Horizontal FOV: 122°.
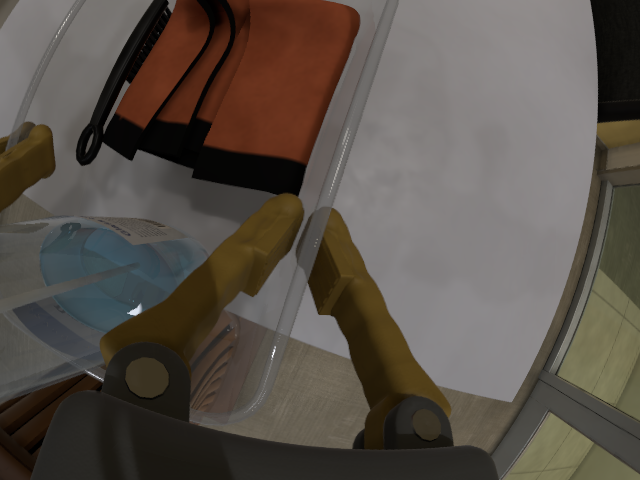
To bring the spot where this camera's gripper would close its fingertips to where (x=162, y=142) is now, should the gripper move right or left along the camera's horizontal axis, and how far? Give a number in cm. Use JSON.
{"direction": "left", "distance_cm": 8.5}

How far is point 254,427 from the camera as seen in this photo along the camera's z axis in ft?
3.318

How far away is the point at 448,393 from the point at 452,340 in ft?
3.540

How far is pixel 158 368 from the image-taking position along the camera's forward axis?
0.050 meters

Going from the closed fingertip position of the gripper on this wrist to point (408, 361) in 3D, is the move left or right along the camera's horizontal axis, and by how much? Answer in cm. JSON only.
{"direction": "right", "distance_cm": 3.5}

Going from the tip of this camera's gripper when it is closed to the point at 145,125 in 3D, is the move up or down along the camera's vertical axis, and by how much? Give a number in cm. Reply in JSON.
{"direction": "up", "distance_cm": 6.1}

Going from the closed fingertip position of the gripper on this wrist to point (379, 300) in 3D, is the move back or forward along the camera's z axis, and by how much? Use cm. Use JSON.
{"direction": "back", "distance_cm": 3.7}

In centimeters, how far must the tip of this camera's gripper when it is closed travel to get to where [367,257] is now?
12.9

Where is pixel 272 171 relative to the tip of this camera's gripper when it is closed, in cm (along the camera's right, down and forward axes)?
(-1.6, -3.0, 2.0)

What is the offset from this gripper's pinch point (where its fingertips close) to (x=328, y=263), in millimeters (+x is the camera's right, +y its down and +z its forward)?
(12, 15, -28)

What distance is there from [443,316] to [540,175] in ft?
0.644

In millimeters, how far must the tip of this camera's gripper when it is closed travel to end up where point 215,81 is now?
110

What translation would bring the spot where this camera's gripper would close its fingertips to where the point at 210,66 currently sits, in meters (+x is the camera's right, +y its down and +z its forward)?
(-0.058, -0.100, 0.019)

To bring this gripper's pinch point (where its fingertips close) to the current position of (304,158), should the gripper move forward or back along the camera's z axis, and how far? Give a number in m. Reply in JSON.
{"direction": "forward", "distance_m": 0.024}

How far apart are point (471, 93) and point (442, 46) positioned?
0.059 m

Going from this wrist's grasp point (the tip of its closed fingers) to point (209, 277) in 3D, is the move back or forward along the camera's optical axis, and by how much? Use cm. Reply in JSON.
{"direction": "back", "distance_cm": 5.7}

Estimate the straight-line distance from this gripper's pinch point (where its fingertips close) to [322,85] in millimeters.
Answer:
83

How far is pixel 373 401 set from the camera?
80 millimetres

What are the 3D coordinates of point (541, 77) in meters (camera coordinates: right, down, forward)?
(0.280, -0.205, 0.267)

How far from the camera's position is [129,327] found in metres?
0.056
